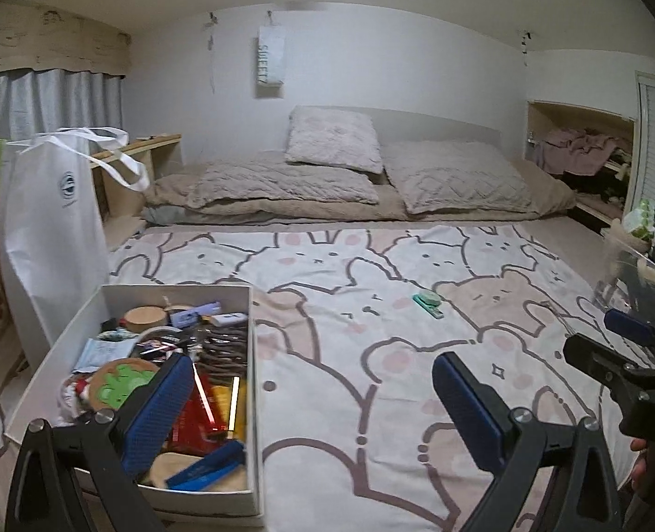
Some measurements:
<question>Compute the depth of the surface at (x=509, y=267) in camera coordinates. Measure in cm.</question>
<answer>About 69.2 centimeters from the camera.</answer>
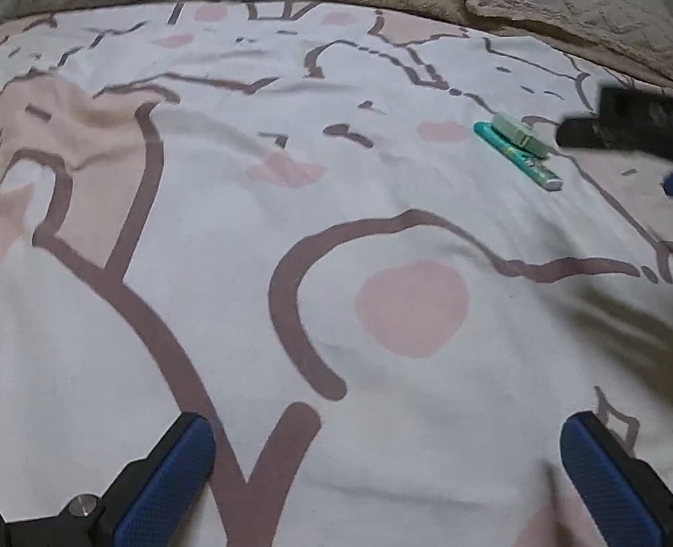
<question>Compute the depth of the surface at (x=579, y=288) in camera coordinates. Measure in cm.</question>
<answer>About 17.7 centimeters from the camera.</answer>
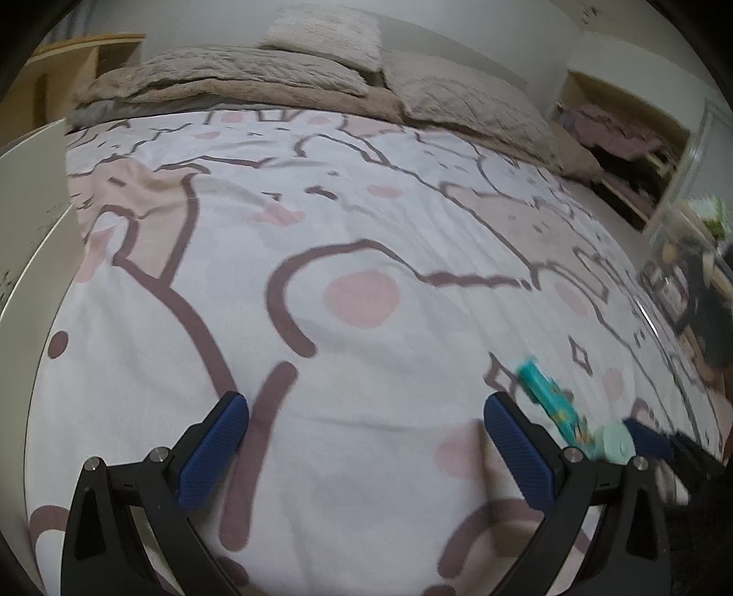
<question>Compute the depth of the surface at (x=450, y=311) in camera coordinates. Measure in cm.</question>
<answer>About 17.0 centimeters from the camera.</answer>
